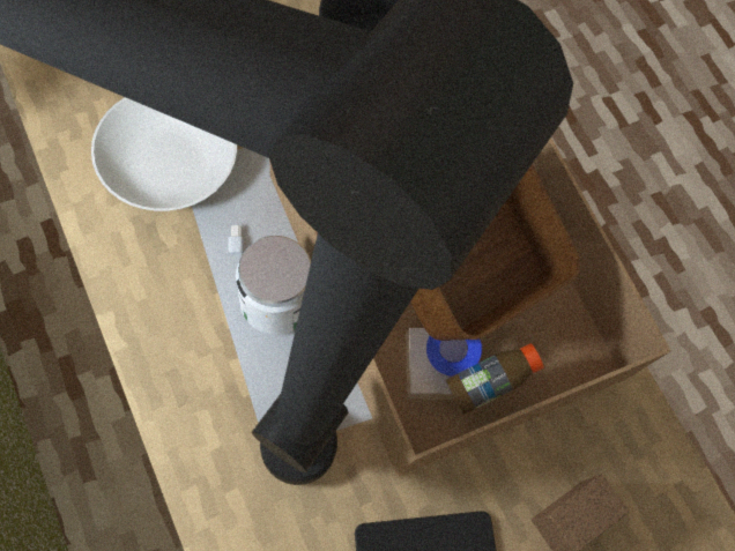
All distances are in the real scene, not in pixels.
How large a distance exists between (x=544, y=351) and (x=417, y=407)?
0.556 ft

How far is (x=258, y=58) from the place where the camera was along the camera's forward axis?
9.47 inches

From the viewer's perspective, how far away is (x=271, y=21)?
245 millimetres

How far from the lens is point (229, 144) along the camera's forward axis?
982mm

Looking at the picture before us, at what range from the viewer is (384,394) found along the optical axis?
2.608 ft

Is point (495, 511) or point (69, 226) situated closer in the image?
point (495, 511)

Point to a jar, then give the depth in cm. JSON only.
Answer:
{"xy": [273, 283], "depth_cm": 84.0}

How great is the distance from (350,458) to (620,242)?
1029 mm

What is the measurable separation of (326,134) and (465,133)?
0.120 feet

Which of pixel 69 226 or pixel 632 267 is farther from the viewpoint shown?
pixel 632 267

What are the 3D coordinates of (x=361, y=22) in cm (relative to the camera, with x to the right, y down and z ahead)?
(-0.9, -34.9, 110.0)

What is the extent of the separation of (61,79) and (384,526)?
687 mm

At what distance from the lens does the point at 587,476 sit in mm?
903

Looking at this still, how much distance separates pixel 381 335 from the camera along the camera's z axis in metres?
0.381

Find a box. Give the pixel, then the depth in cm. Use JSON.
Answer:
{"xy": [580, 515], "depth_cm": 82.2}

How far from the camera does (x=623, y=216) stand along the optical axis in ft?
5.673

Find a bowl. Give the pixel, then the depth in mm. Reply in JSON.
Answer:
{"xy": [157, 158], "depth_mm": 994}

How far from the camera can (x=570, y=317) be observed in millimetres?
969

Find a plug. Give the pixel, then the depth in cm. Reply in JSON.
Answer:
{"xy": [236, 242], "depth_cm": 95.3}

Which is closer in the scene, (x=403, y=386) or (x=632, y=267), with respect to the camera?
(x=403, y=386)

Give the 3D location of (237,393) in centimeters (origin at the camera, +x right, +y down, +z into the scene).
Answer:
(-14.7, 13.3, 90.1)
